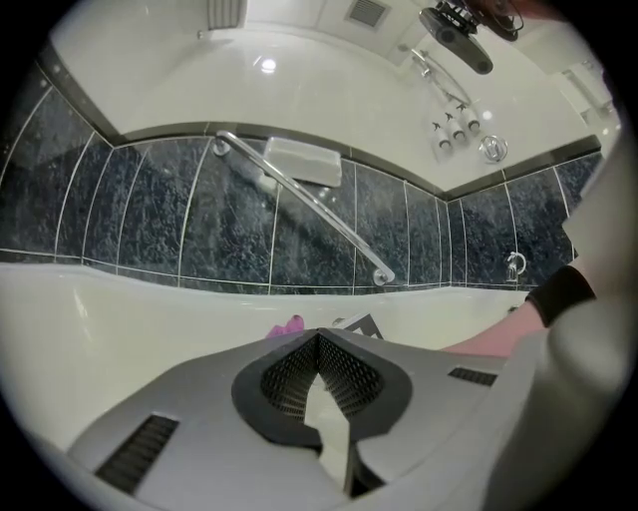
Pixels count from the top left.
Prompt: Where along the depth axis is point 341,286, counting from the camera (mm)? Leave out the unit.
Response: 406

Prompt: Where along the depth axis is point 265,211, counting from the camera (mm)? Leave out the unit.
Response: 361

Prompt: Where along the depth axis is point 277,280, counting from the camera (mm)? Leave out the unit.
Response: 359

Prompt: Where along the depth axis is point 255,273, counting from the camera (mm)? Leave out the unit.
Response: 346

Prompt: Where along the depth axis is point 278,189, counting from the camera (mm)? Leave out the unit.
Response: 374

